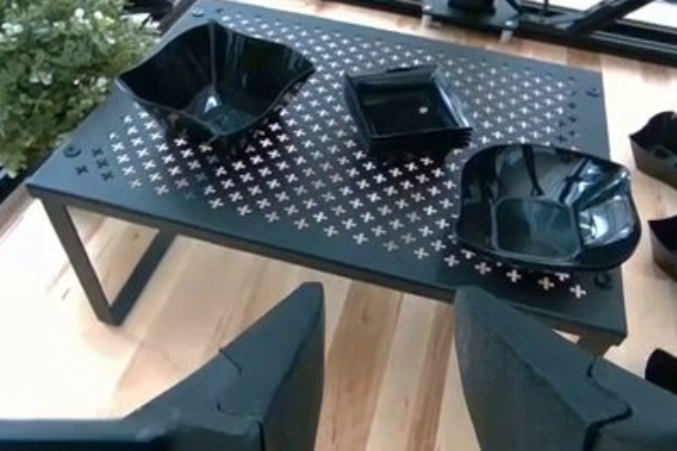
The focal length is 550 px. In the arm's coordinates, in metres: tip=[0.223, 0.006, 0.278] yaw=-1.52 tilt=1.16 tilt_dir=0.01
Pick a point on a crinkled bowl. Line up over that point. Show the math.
Crinkled bowl: pixel (547, 209)
Going straight down, the gripper lands: below the picture
Error right in the picture: about 0.102 m
Error up in the picture: about 0.147 m
Picture right, in the arm's axes = (cos(yaw), sin(yaw)) = (cos(-1.52), sin(-1.52)) = (0.051, -0.999)
Picture up, in the arm's axes = (-sin(yaw), cos(yaw)) = (0.999, 0.051)
Move = error right * picture right + error up * picture up = 0.102 * (0.051, -0.999) + 0.147 * (0.999, 0.051) = (0.152, -0.094) m
Target = tip + move = (0.223, 0.006) + (0.152, -0.094) = (0.375, -0.088) m
Distance to move = sqrt(0.152^2 + (-0.094)^2) = 0.179 m
Lined up before the move (within 0.02 m)? 0.179 >= 0.02, so no
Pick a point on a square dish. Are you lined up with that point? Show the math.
Square dish: pixel (408, 109)
Going straight down, the gripper lands: below the picture
Error right in the picture: about 0.034 m
Error up in the picture: about 0.227 m
Picture right, in the arm's axes = (cos(yaw), sin(yaw)) = (cos(-1.52), sin(-1.52)) = (0.051, -0.999)
Picture up, in the arm's axes = (-sin(yaw), cos(yaw)) = (0.999, 0.051)
Move = error right * picture right + error up * picture up = 0.034 * (0.051, -0.999) + 0.227 * (0.999, 0.051) = (0.229, -0.022) m
Target = tip + move = (0.223, 0.006) + (0.229, -0.022) = (0.452, -0.016) m
Distance to move = sqrt(0.229^2 + (-0.022)^2) = 0.230 m
Lined up (within 0.02 m)? 0.230 >= 0.02, so no
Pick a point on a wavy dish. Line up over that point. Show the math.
Wavy dish: pixel (214, 75)
Going straight down, the gripper lands: below the picture
Error right in the picture: about -0.091 m
Error up in the picture: about 0.257 m
Picture right, in the arm's axes = (cos(yaw), sin(yaw)) = (cos(-1.52), sin(-1.52)) = (0.051, -0.999)
Picture up, in the arm's axes = (-sin(yaw), cos(yaw)) = (0.999, 0.051)
Move = error right * picture right + error up * picture up = -0.091 * (0.051, -0.999) + 0.257 * (0.999, 0.051) = (0.252, 0.104) m
Target = tip + move = (0.223, 0.006) + (0.252, 0.104) = (0.475, 0.110) m
Distance to move = sqrt(0.252^2 + 0.104^2) = 0.273 m
Lined up before the move (within 0.02 m)? 0.273 >= 0.02, so no
